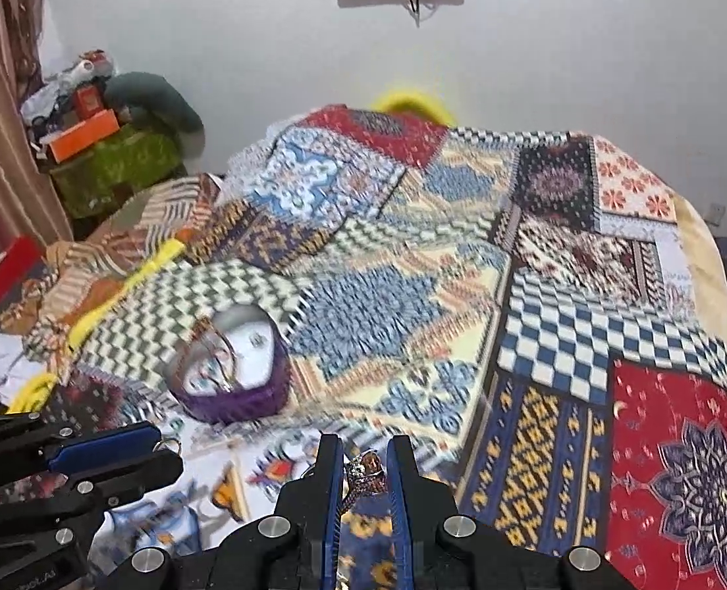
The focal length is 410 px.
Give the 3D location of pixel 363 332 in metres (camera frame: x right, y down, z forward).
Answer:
(0.000, 0.030, 0.322)

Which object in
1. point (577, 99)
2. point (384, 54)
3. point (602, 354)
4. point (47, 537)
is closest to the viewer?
point (47, 537)

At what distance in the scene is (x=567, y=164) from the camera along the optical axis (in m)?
0.615

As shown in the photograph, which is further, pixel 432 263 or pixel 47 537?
pixel 432 263

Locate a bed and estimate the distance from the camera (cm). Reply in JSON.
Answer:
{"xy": [668, 322], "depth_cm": 28.4}

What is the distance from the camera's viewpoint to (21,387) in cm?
53.6

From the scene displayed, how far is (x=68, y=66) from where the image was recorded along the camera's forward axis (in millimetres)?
1324

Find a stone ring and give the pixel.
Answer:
[365,471]

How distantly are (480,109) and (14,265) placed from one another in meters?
1.574

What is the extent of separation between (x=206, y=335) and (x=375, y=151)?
0.462 metres

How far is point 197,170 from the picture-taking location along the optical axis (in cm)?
174.2

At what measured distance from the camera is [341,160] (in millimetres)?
612

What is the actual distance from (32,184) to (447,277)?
185.5 cm

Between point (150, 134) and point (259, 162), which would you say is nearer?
point (259, 162)

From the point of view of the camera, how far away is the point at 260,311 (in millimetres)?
327

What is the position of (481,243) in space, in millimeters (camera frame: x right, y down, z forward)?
(114, -53, 385)

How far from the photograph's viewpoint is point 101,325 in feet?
1.318

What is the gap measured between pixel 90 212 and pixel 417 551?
186.7 cm

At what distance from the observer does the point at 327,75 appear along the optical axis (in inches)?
52.09
